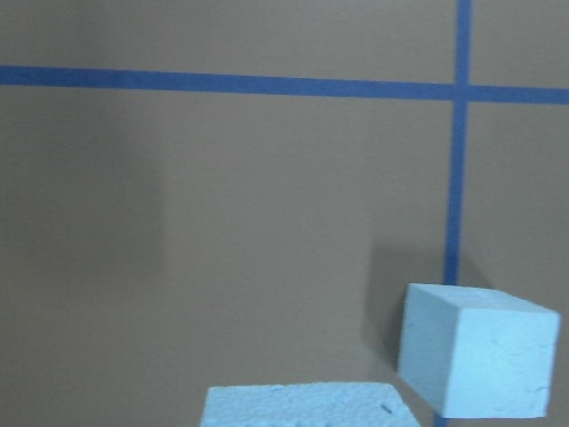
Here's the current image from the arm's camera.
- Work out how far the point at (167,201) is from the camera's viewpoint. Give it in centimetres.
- 29.7 cm
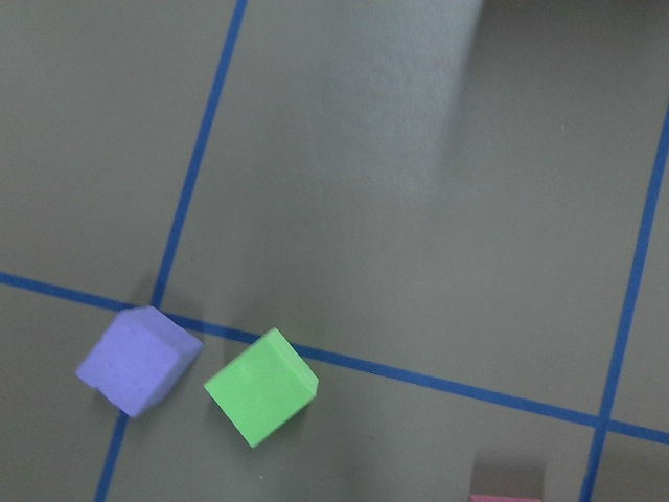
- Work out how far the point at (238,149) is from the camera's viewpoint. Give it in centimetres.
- 41.3 cm
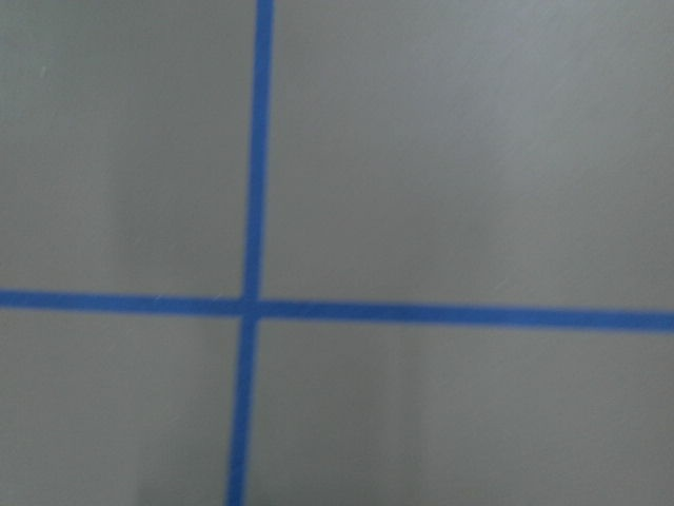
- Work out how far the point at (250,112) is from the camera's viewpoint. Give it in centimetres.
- 30.5 cm
